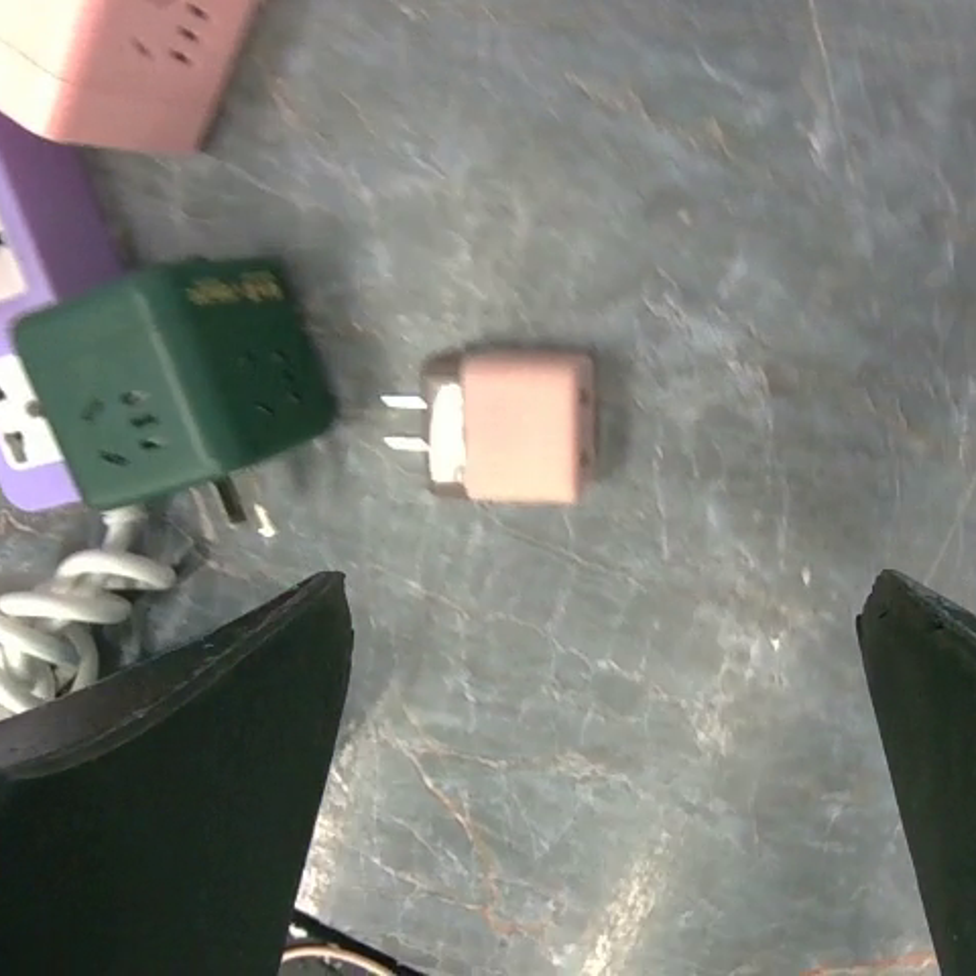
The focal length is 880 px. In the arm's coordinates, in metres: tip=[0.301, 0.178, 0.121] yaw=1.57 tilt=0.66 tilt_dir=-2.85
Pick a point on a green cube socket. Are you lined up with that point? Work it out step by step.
Green cube socket: at (175, 377)
Spot straight below the gripper: (697, 447)
Error right in the picture ≈ -0.128 m
Error up in the picture ≈ 0.025 m
Picture right, in the arm's axes = (cos(yaw), sin(yaw)) = (cos(1.57), sin(1.57)) = (0.001, 1.000)
Picture up, in the arm's axes = (-sin(yaw), cos(yaw)) = (-1.000, 0.001)
Move = error right × picture right + error up × picture up = -0.128 × (0.001, 1.000) + 0.025 × (-1.000, 0.001) = (-0.025, -0.128) m
Target = tip + move = (0.301, 0.178) + (-0.025, -0.128) = (0.276, 0.050) m
Length of the move = √((-0.025)² + (-0.128)²) = 0.130 m
Lined up (within 0.02 m)? 0.130 ≥ 0.02, so no
